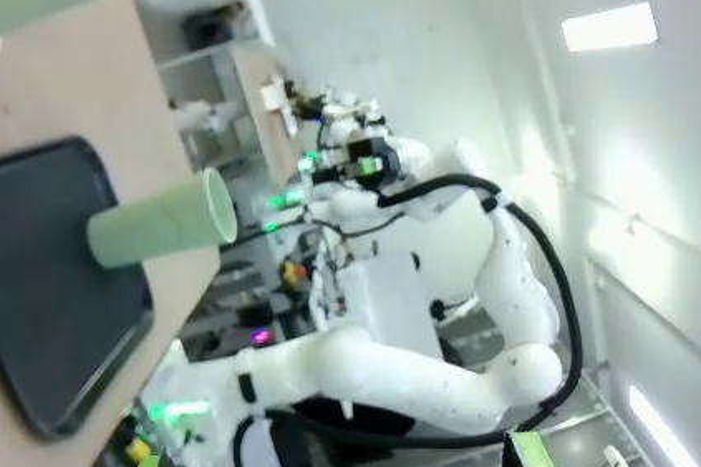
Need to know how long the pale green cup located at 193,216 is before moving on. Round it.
Maybe 18 centimetres.
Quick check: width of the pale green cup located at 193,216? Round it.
Around 7 centimetres across.
